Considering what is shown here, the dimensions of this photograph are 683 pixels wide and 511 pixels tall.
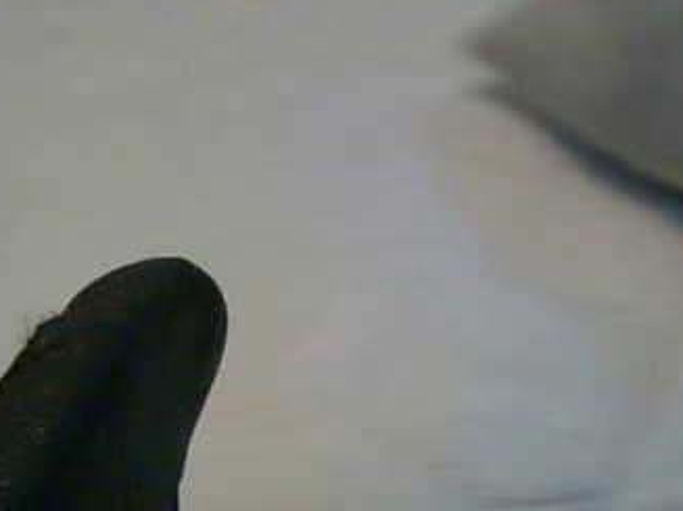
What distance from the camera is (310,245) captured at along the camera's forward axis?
18.89 inches

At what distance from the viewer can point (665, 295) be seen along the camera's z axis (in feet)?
1.35

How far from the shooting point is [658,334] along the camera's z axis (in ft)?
1.31

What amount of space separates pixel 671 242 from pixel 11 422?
41.3cm

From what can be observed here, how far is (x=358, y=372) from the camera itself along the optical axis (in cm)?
40.8

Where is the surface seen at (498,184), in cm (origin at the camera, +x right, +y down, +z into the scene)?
(9.0, -4.0, 49.0)

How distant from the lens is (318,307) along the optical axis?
44.1 cm

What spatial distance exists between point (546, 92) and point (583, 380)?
17.6 cm

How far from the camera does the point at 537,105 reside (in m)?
0.51

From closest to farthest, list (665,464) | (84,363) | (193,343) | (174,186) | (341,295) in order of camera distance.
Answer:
(84,363), (193,343), (665,464), (341,295), (174,186)

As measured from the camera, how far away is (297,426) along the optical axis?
392 millimetres

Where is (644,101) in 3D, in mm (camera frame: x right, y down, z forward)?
(147, -75, 408)

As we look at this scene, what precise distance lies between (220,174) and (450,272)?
17.7 centimetres

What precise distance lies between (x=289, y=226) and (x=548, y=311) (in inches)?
6.25

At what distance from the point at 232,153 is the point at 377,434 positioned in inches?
9.62

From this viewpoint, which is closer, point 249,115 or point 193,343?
point 193,343

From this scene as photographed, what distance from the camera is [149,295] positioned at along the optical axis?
89 millimetres

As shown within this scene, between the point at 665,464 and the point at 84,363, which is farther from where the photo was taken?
the point at 665,464

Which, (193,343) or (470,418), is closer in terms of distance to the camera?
(193,343)

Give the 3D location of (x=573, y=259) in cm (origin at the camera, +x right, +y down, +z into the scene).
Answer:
(11.9, 0.3, 43.6)

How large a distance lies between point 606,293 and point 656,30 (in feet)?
0.42

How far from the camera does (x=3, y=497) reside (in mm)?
62

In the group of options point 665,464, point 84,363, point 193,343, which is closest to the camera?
point 84,363
